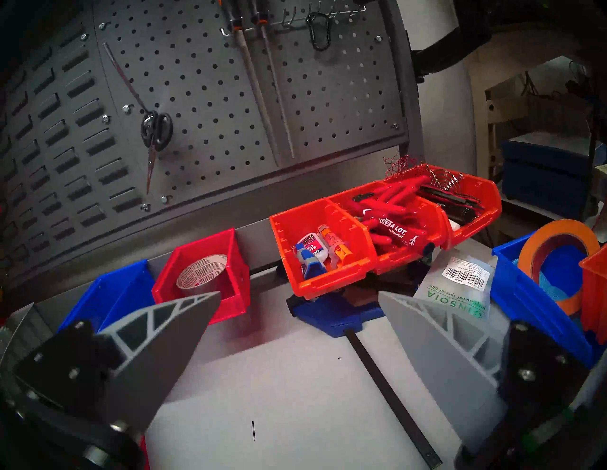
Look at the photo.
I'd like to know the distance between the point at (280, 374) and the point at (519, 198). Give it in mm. Approximately 625 millimetres.
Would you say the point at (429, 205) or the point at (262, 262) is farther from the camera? The point at (262, 262) sits farther back.
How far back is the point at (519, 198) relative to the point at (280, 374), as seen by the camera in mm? 158 millimetres more distance.
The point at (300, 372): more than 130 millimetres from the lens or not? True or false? True.
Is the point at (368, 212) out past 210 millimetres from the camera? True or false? True.
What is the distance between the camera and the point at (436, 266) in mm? 325 millimetres.
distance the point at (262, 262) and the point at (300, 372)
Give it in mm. About 192 millimetres apart.
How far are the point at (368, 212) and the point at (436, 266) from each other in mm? Around 130 millimetres.
